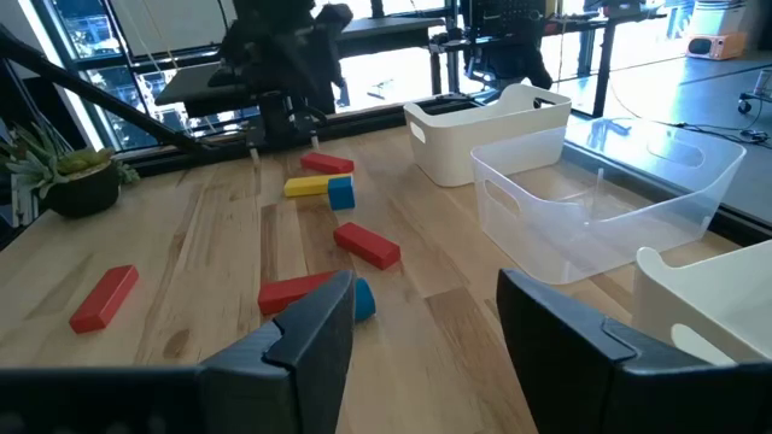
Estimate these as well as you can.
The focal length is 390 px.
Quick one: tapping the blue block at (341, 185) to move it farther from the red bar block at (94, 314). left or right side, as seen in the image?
Left
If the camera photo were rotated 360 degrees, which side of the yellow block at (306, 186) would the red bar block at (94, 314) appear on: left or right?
Left
